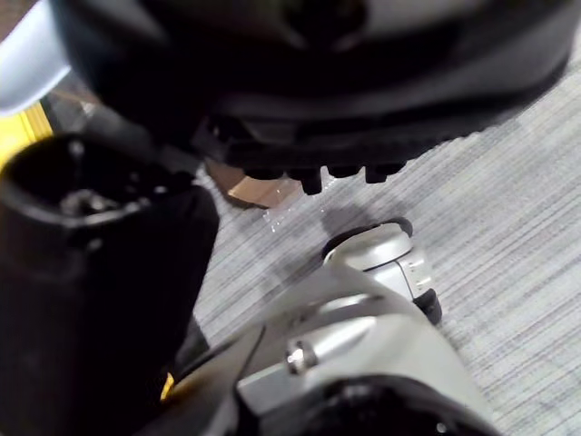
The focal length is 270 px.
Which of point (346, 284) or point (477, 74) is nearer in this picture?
point (477, 74)

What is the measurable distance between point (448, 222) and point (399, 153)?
58.2 cm

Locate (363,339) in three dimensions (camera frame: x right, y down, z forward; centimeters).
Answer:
(2.5, 4.2, 10.0)

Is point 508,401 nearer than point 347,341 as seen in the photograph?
No

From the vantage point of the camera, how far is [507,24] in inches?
1.71

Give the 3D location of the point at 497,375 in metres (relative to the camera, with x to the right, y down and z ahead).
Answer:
(0.397, 0.296, 0.536)

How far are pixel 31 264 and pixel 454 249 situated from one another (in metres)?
0.643

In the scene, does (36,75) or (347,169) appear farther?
(36,75)

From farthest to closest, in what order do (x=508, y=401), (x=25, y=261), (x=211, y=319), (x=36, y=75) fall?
(x=211, y=319) → (x=508, y=401) → (x=36, y=75) → (x=25, y=261)

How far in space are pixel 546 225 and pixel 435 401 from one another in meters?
0.636

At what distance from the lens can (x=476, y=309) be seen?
1.808 feet

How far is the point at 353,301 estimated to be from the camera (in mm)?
132

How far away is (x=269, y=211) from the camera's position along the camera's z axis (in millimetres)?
681

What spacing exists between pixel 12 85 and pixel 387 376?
0.241m

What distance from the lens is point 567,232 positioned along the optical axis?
1.694ft

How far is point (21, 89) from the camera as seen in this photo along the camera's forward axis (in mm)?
157

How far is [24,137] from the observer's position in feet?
1.962

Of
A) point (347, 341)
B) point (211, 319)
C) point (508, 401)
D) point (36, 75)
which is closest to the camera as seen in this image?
point (347, 341)

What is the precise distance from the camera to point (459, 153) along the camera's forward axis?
57.1cm

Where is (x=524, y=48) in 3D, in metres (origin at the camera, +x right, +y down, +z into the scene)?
(0.040, -0.031, 0.046)

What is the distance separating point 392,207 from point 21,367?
615 mm

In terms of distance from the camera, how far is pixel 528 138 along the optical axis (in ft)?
1.777

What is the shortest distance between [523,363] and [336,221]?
1.495 feet
